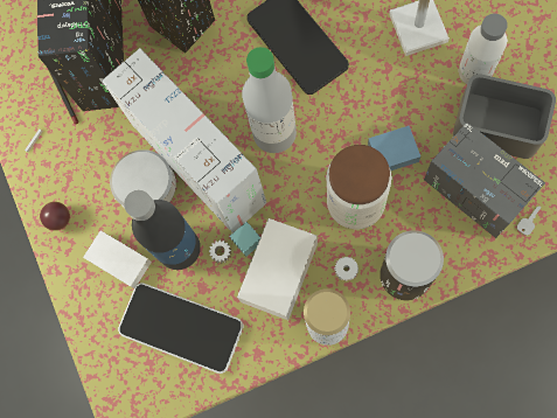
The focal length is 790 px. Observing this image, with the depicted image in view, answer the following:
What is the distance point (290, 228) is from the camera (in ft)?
3.310

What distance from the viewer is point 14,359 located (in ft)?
6.297

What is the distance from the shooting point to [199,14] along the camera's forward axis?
109.2 cm

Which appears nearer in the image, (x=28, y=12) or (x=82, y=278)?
(x=82, y=278)

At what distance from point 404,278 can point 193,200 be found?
0.324 m

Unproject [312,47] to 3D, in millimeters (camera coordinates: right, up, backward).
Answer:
(47, 226, -1115)

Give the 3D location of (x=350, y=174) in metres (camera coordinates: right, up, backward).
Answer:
(0.085, 0.040, -0.935)

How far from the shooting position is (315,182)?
1073mm

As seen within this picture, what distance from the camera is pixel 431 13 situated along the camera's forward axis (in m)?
1.108

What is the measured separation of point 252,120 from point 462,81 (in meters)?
0.311

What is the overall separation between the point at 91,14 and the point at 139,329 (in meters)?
0.405

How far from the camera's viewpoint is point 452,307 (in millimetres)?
1883

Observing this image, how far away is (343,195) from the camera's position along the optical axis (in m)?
0.929

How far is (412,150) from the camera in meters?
1.052

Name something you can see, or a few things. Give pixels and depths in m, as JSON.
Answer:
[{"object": "box", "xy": [79, 20], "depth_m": 0.957}, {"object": "cube", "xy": [245, 238], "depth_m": 1.029}, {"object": "gear", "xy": [216, 248], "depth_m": 1.047}, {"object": "bottle", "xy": [484, 48], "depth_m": 0.995}]

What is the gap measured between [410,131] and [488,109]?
0.378ft

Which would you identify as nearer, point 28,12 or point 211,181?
point 211,181
